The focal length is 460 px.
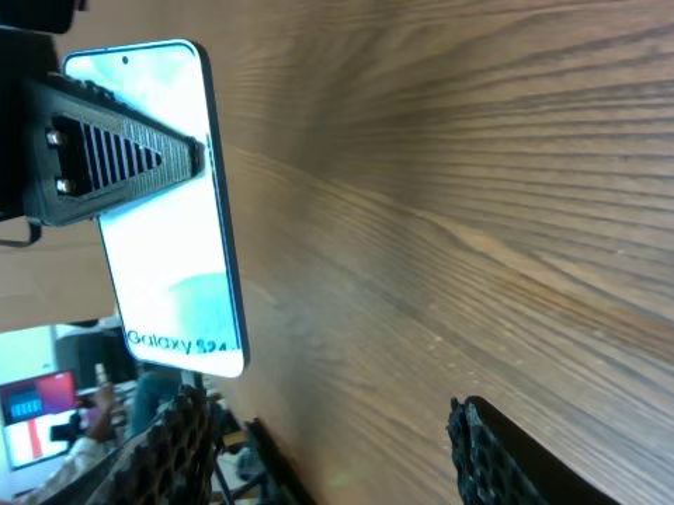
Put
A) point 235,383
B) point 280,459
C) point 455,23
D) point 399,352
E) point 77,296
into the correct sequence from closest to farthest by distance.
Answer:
point 455,23
point 399,352
point 280,459
point 235,383
point 77,296

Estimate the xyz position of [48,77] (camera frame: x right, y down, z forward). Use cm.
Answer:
(-12.3, -7.5, 19.5)

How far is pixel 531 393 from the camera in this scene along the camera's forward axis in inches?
10.19

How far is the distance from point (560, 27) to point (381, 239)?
0.187 meters

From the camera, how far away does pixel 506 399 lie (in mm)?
275

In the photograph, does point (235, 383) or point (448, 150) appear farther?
point (235, 383)

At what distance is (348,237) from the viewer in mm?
396

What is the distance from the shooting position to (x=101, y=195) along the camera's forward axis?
0.664 ft

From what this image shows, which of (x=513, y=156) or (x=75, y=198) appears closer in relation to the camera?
(x=75, y=198)

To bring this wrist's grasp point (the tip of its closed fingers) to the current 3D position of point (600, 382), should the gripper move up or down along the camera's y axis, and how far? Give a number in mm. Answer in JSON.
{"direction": "down", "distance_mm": 30}

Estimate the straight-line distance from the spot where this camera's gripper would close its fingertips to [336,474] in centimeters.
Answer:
41.5

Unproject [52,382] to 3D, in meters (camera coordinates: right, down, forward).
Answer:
(-1.339, 0.613, 2.158)

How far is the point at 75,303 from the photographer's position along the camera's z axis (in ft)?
2.723

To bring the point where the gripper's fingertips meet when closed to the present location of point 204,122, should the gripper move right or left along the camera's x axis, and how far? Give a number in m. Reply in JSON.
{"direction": "left", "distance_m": 0.056}

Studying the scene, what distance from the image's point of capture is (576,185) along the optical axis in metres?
0.222

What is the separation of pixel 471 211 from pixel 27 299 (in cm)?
80.6

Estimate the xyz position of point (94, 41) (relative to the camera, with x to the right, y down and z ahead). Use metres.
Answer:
(-0.453, -0.396, 0.851)

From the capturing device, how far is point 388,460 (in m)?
0.385

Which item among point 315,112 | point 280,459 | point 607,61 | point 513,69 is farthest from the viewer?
point 280,459

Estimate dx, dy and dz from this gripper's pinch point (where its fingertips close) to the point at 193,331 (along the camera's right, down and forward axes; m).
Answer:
(-0.073, 0.005, 0.133)

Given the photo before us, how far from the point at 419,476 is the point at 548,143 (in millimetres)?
264

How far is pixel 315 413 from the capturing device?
1.597 feet

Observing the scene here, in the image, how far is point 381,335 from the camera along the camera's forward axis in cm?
37.3

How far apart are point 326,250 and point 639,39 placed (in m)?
0.289

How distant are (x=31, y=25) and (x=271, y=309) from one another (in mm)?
395

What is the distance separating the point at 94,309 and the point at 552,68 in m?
0.859

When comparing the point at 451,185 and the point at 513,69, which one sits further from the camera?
the point at 451,185
